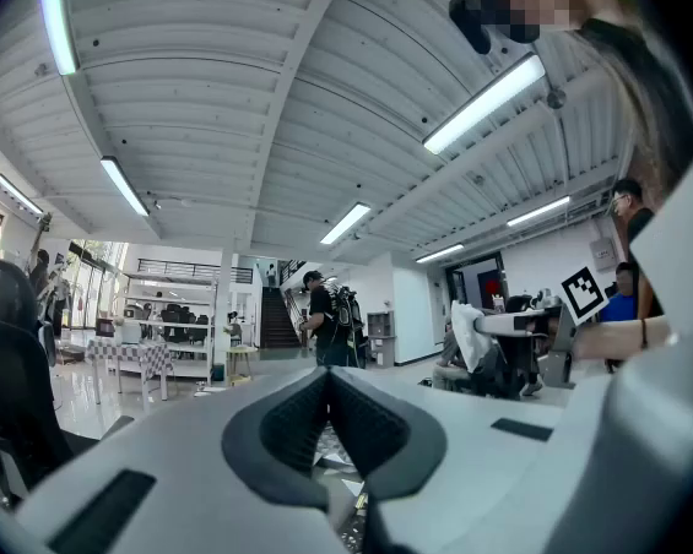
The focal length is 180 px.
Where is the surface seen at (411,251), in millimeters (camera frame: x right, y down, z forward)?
(1775, -681, 4930)

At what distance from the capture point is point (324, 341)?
173.4 centimetres

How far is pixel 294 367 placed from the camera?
371.7 cm

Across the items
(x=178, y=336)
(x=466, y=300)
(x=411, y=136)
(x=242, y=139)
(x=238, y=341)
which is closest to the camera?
(x=242, y=139)

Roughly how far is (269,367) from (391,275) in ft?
11.568

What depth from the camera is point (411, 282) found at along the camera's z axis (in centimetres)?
476.8

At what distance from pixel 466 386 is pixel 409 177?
2612 millimetres

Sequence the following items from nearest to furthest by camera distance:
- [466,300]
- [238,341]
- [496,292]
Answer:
[238,341], [496,292], [466,300]

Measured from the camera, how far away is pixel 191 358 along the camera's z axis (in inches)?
114.88

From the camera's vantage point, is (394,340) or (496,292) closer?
(394,340)

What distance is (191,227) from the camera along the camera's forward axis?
276.4 centimetres

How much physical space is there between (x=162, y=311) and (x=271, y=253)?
2622mm

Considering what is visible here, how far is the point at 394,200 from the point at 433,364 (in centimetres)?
359.0

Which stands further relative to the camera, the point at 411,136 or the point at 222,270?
the point at 222,270

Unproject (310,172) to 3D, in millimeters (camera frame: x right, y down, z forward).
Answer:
(-423, -1313, 2092)

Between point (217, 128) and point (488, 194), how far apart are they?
3899mm

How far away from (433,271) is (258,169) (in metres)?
5.250

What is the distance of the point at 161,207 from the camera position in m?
2.048

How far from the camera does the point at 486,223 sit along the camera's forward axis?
11.311 feet

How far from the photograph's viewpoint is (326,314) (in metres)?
1.735

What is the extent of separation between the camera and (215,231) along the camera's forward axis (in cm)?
302.2

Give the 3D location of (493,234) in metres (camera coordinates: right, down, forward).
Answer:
(3.656, -1.031, 3.947)

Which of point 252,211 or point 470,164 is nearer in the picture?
point 470,164
